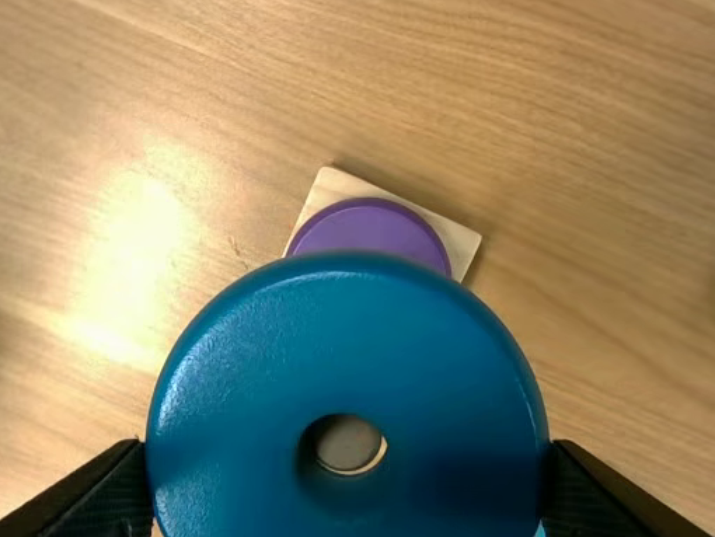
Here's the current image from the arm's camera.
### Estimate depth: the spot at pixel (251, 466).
About 85 millimeters.

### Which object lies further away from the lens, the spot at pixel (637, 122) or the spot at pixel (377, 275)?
The spot at pixel (637, 122).

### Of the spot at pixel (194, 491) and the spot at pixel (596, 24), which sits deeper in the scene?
The spot at pixel (596, 24).

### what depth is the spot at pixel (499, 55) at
About 263 millimeters.

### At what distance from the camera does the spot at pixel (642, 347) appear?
About 286 millimeters.

